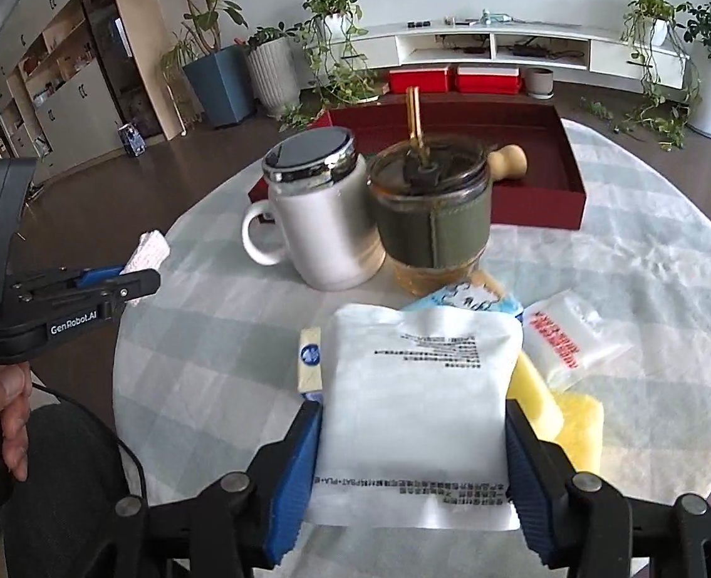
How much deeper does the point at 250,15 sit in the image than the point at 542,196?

about 1.62 m

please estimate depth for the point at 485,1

about 1.55 m

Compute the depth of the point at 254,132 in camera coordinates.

about 2.10 m

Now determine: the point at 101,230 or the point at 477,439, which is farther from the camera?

the point at 101,230

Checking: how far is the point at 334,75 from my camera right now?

about 1.79 m

